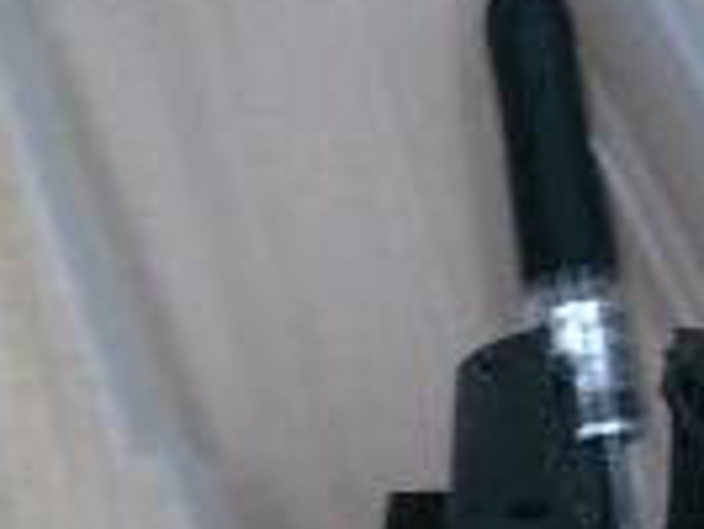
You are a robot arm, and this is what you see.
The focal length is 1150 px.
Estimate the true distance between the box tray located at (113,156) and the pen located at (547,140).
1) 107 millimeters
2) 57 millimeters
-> 2
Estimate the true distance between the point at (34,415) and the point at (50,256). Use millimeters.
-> 20 millimeters
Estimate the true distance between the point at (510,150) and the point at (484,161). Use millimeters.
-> 10 millimeters
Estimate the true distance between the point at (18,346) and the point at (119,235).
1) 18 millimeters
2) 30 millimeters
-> 1
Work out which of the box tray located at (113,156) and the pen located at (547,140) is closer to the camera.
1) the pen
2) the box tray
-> 1
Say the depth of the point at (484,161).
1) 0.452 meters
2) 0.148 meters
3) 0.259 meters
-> 2
